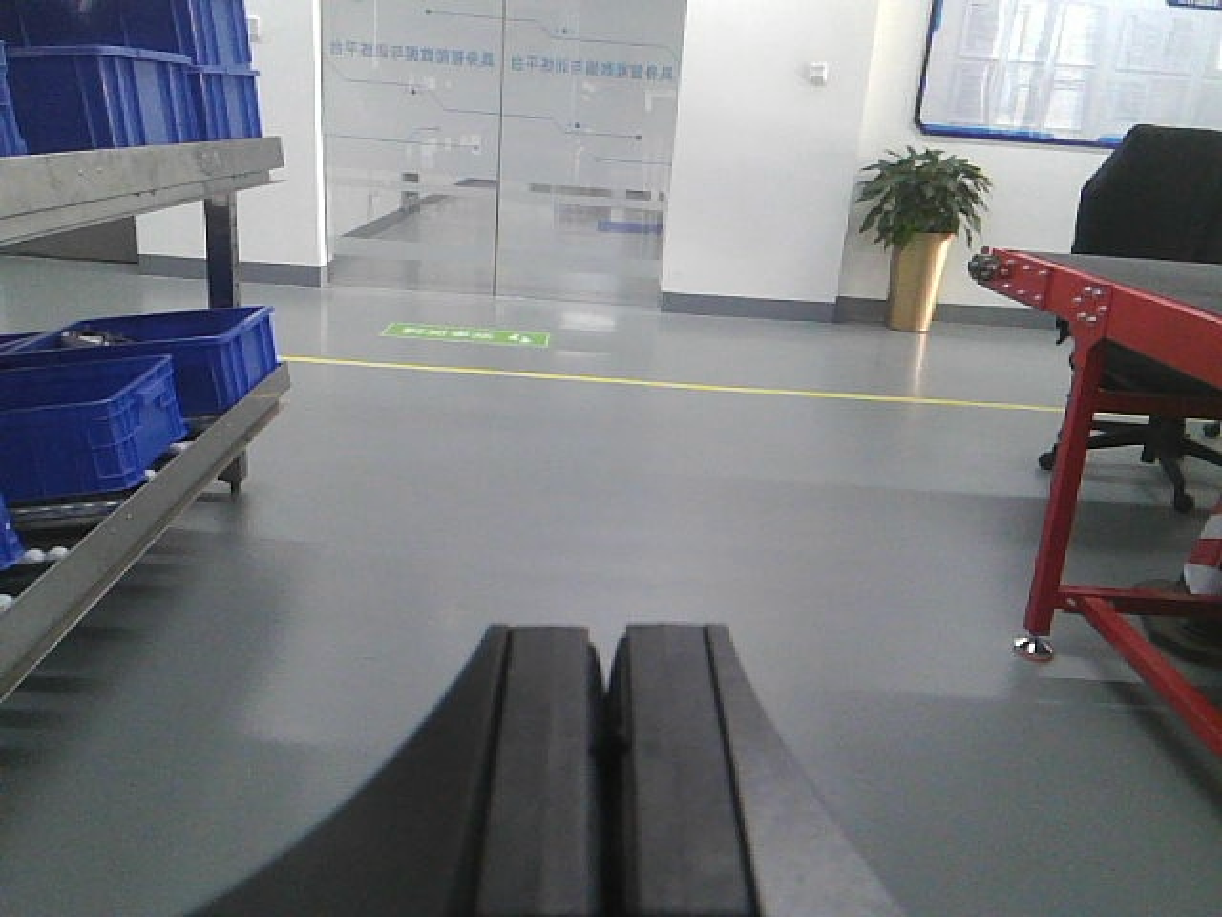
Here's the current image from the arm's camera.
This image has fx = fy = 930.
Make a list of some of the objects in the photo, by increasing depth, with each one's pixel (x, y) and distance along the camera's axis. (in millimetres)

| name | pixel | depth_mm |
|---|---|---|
| metal conveyor rack | [46, 193] | 1145 |
| blue plastic crate | [69, 98] | 1327 |
| blue plastic crate | [67, 430] | 1515 |
| red metal workbench | [1169, 314] | 1549 |
| blue plastic crate | [226, 98] | 1873 |
| blue plastic crate | [218, 356] | 1923 |
| black office chair | [1158, 195] | 2992 |

